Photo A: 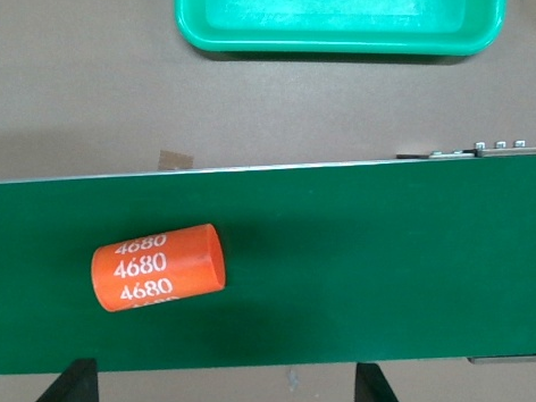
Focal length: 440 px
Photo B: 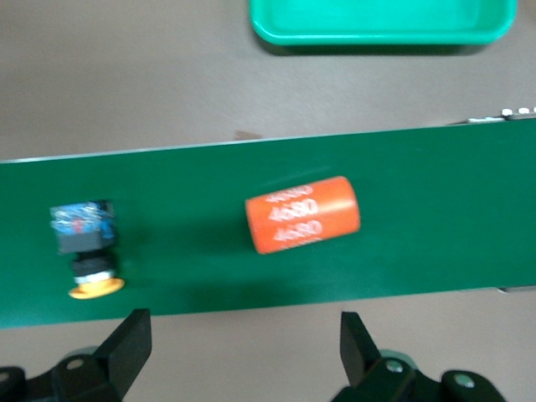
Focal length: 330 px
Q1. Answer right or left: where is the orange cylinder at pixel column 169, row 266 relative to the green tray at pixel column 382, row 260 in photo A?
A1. Left.

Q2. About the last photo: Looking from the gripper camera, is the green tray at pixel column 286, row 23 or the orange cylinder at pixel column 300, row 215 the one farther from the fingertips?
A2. The green tray.

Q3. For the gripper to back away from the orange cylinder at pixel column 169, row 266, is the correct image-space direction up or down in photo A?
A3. Down.

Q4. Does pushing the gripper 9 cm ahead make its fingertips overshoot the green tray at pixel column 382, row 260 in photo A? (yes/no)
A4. No.

